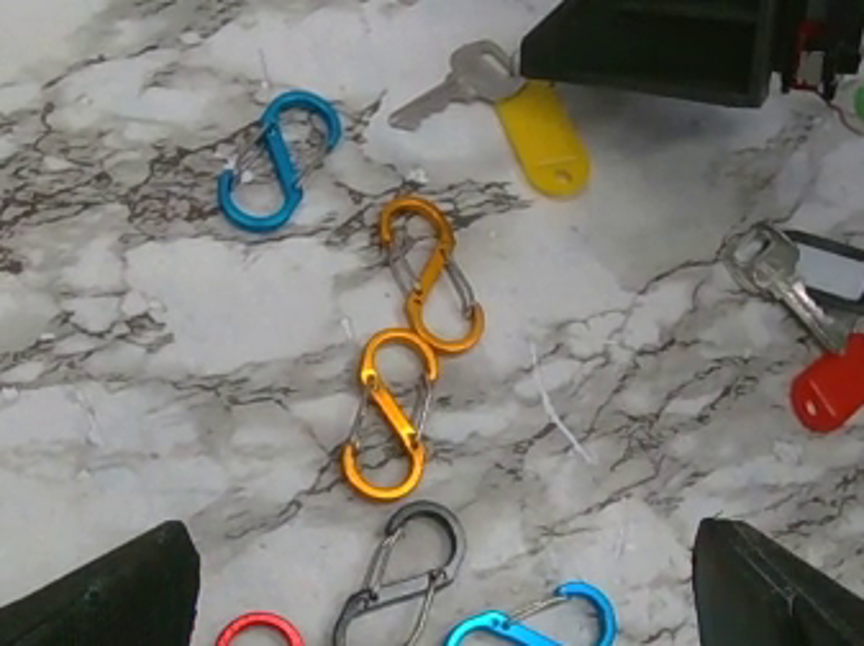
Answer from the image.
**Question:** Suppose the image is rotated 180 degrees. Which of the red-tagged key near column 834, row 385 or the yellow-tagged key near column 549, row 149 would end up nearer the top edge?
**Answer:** the red-tagged key

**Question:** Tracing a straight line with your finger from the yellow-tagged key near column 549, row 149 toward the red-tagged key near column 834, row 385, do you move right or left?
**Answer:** right

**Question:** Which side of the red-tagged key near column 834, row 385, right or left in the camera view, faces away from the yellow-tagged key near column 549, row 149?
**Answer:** right

